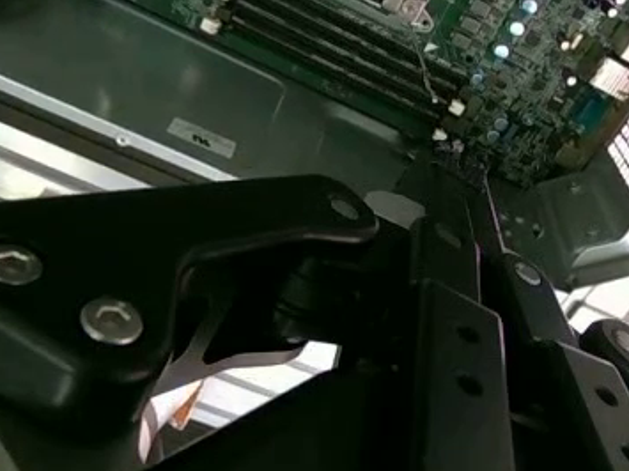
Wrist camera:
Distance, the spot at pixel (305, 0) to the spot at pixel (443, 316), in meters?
0.324
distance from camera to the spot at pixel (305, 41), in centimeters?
39.7
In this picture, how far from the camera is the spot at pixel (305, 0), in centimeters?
38.6
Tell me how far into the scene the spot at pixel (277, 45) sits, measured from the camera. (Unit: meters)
0.401
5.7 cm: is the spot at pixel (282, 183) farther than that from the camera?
yes
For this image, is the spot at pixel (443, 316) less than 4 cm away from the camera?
no
